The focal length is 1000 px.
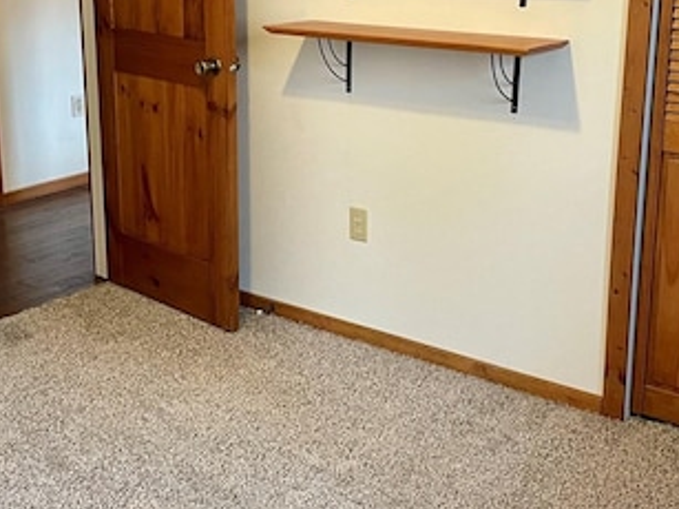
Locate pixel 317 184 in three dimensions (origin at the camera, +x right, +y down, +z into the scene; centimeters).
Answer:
(-7, -23, 332)

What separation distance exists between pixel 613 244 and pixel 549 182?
0.24m

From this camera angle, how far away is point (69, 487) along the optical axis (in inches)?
100

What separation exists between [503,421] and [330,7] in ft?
4.41

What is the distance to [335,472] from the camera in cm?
261

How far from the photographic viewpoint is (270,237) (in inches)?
138

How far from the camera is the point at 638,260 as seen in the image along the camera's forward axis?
8.96 feet

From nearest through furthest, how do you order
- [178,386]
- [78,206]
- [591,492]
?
1. [591,492]
2. [178,386]
3. [78,206]

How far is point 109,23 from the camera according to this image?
3486 mm

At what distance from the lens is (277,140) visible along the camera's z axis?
3.37 metres

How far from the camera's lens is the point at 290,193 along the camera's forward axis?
340cm

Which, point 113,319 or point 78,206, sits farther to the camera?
point 78,206

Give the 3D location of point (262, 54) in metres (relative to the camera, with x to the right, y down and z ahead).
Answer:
(-0.26, -0.67, 3.31)

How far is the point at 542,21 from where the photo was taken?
2667 millimetres

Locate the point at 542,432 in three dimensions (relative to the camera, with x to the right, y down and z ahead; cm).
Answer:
(56, 48, 279)

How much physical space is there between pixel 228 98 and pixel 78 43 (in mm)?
2193

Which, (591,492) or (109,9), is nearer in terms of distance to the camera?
(591,492)

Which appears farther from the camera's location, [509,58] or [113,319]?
[113,319]

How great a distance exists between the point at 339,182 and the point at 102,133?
100 centimetres

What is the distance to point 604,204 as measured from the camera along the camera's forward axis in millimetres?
2721

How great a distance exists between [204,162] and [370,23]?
73 centimetres

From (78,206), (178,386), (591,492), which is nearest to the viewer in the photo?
(591,492)

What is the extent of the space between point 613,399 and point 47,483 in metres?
1.53
